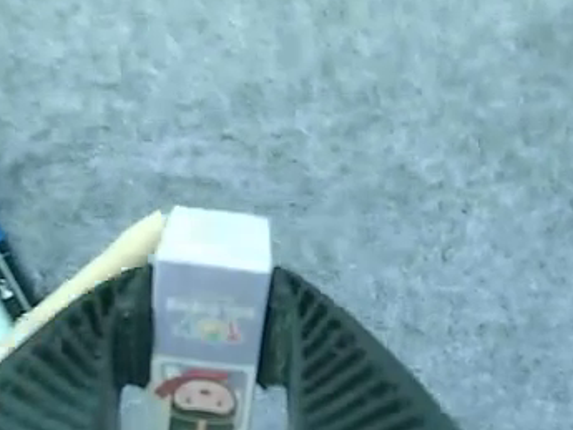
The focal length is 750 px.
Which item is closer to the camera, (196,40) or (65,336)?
(65,336)

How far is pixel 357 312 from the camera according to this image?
219mm

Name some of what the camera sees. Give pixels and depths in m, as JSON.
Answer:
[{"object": "small white eraser", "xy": [201, 366], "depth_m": 0.120}]

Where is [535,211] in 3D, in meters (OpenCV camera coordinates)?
(0.068, -0.001, 0.210)

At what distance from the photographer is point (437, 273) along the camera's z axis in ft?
0.707

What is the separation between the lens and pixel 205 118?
0.223 meters

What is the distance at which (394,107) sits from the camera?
214mm

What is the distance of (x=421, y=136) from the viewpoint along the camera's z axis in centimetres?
21.3

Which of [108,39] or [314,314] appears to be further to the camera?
[108,39]

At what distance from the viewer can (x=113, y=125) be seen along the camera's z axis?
227 millimetres

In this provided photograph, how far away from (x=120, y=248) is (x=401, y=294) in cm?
8.0

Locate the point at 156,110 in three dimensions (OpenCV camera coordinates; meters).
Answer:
(-0.040, -0.032, 0.225)

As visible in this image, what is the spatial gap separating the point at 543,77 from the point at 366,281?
75mm

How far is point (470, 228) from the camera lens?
8.40 inches

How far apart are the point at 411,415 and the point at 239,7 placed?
6.05 inches

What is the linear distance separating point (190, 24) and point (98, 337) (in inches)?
5.43

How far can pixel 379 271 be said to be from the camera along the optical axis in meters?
0.218
